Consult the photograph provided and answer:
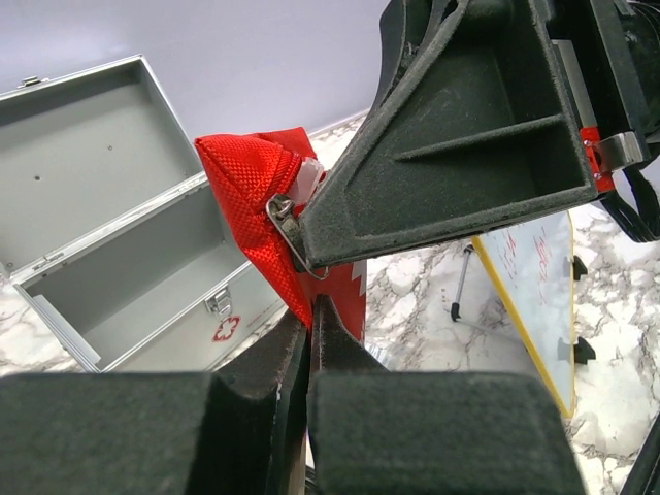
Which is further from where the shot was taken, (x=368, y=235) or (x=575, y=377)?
(x=575, y=377)

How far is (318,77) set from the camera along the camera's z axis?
804mm

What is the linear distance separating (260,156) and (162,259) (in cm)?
47.0

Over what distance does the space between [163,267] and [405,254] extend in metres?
0.349

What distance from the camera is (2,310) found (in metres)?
0.514

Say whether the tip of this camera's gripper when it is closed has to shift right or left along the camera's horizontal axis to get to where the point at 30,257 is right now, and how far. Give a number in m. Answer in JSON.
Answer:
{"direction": "left", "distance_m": 0.324}

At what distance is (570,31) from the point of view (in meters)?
0.125

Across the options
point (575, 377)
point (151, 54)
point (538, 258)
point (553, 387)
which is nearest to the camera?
point (553, 387)

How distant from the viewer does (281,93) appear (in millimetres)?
758

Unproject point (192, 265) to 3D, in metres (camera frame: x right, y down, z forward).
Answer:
(-0.203, 0.019, 0.581)

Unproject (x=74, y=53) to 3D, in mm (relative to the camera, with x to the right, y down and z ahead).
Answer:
(-319, -245, 492)

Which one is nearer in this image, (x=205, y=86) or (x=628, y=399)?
(x=628, y=399)

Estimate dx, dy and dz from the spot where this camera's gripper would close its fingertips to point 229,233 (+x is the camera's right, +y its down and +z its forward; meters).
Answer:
(-0.147, -0.047, 0.447)

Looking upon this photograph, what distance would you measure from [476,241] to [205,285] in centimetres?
38.0

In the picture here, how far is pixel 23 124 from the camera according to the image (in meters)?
0.433

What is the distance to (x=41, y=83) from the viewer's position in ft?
1.390

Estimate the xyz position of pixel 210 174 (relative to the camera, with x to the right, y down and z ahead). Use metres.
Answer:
(-0.034, -0.022, 0.113)

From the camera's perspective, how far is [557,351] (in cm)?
42.7

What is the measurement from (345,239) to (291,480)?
0.055m

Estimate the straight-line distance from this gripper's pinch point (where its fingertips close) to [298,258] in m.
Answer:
0.035

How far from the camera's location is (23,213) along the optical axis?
1.420ft

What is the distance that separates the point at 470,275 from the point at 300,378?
554 millimetres

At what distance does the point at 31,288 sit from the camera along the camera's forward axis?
40.9 centimetres

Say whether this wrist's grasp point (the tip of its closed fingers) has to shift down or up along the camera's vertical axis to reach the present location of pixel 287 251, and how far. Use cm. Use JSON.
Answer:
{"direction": "up", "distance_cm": 1.9}

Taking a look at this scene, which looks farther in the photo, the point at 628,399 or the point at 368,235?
the point at 628,399

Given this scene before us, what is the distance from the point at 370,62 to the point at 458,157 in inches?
34.25

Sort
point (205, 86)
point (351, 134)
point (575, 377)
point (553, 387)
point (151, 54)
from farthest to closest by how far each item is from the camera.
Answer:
1. point (351, 134)
2. point (205, 86)
3. point (151, 54)
4. point (575, 377)
5. point (553, 387)
